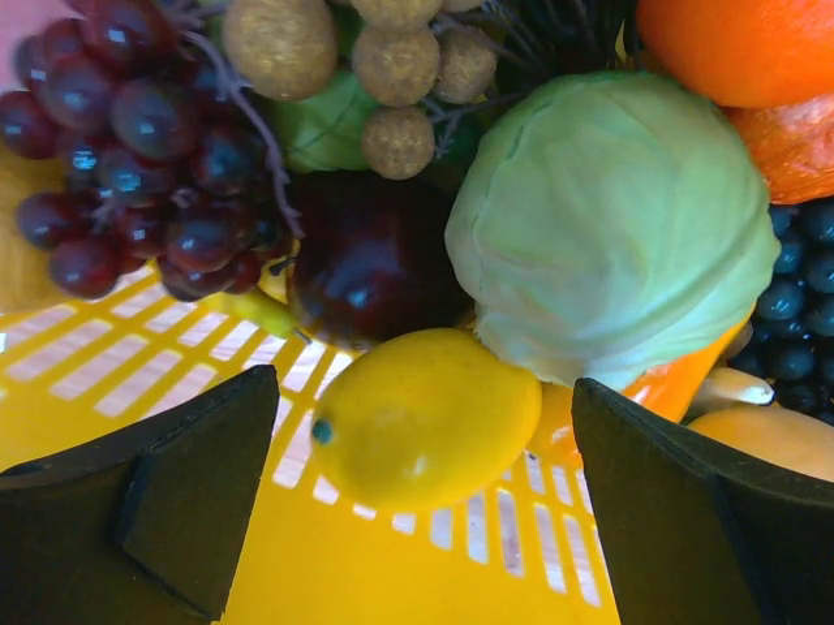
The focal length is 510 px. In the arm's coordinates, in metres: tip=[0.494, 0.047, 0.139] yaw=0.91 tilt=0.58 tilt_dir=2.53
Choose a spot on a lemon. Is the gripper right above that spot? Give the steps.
Lemon: pixel (424, 422)
Going straight down, the gripper lands at: (422, 380)
Gap right in the image ≈ 0.001 m
Gap up in the image ≈ -0.009 m
Image right, in the arm's axes = (cos(yaw), sin(yaw)) = (cos(0.91), sin(0.91)) = (0.614, 0.790)
Image up, in the arm's axes = (-sin(yaw), cos(yaw)) = (-0.790, 0.614)
Move = gap right × image right + gap up × image up = 0.001 × (0.614, 0.790) + (-0.009) × (-0.790, 0.614) = (0.008, -0.005) m
Target = tip + move = (0.494, 0.047) + (0.008, -0.005) = (0.502, 0.042) m
Distance to move = √(0.008² + (-0.005)²) = 0.009 m
Lined up (within 0.02 m)? 0.009 < 0.02, so yes
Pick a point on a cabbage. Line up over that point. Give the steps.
Cabbage: pixel (613, 244)
Going straight down, the gripper lands at: (422, 380)
Gap right in the image ≈ 0.047 m
Gap up in the image ≈ 0.043 m
Image right, in the arm's axes = (cos(yaw), sin(yaw)) = (cos(0.91), sin(0.91)) = (0.614, 0.790)
Image up, in the arm's axes = (-sin(yaw), cos(yaw)) = (-0.790, 0.614)
Move = gap right × image right + gap up × image up = 0.047 × (0.614, 0.790) + 0.043 × (-0.790, 0.614) = (-0.005, 0.064) m
Target = tip + move = (0.494, 0.047) + (-0.005, 0.064) = (0.489, 0.111) m
Distance to move = √((-0.005)² + 0.064²) = 0.064 m
Lined up before moving (within 0.02 m)? 0.064 ≥ 0.02, so no
